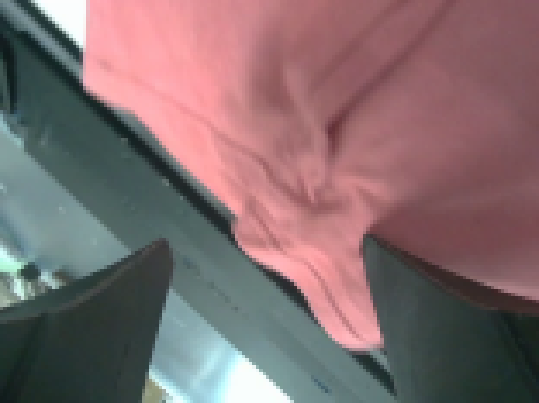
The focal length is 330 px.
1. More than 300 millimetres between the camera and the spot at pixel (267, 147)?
no
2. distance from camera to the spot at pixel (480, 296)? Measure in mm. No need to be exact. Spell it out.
seventy-eight millimetres
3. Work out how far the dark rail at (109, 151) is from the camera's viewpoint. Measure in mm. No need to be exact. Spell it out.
two hundred thirty-one millimetres
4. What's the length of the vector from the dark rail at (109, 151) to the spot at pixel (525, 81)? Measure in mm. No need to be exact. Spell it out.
two hundred thirty-three millimetres
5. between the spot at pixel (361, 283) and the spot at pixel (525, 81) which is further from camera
the spot at pixel (361, 283)
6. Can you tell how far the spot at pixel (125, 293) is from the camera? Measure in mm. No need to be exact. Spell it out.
ninety-nine millimetres
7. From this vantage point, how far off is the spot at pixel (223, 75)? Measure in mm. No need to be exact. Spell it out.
one hundred forty-six millimetres
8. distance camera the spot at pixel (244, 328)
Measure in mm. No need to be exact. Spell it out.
two hundred eighty-two millimetres
